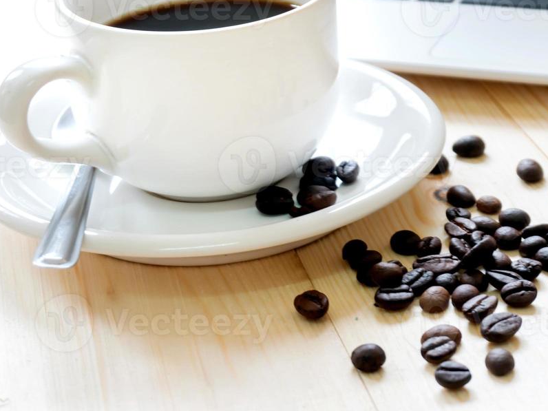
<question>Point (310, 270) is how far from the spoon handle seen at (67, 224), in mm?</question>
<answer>76mm</answer>
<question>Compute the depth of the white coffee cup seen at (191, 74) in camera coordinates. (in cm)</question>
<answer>Maybe 47.5cm.</answer>
